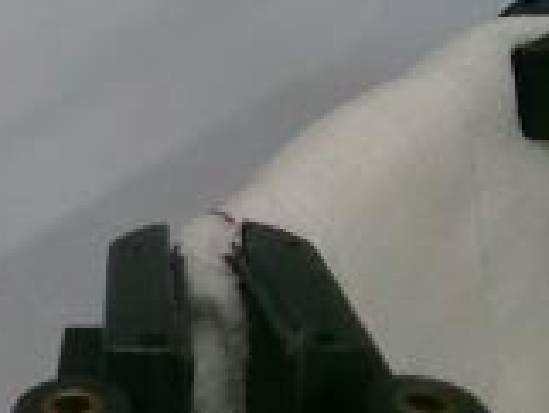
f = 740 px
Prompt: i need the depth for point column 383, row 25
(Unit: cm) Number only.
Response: 34.5

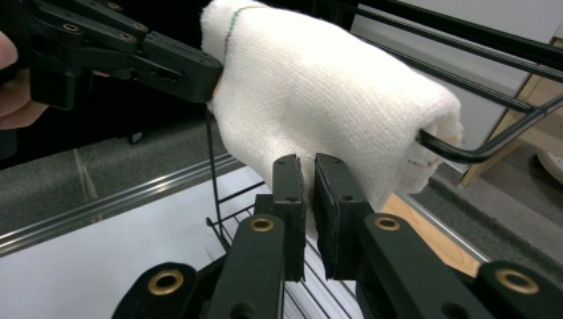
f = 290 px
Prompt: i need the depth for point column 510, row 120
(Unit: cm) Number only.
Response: 109.1

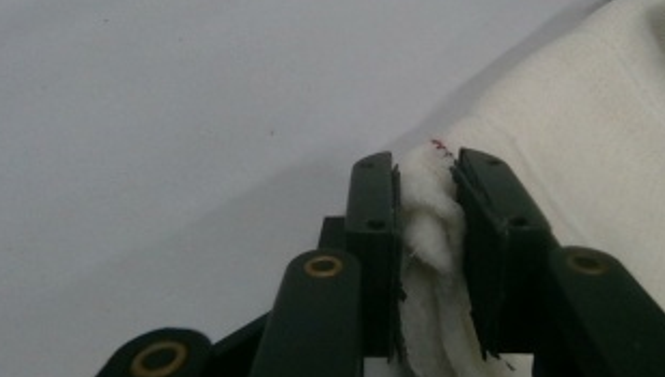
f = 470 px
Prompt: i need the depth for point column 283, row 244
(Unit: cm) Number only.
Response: 10.9

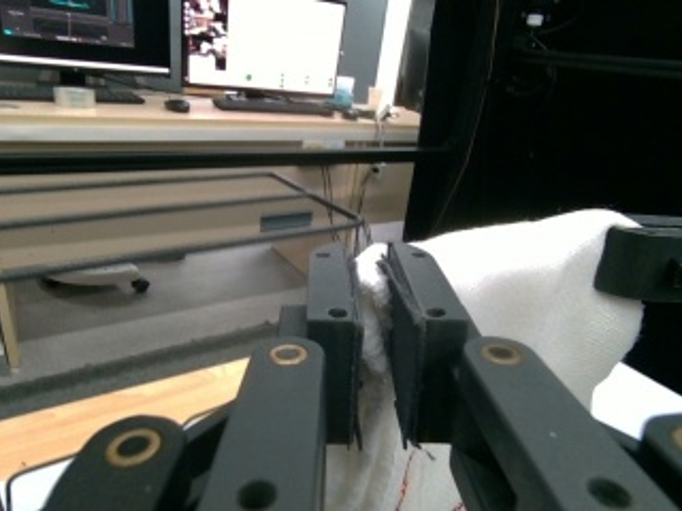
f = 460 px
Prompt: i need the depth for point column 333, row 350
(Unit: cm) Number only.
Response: 8.1

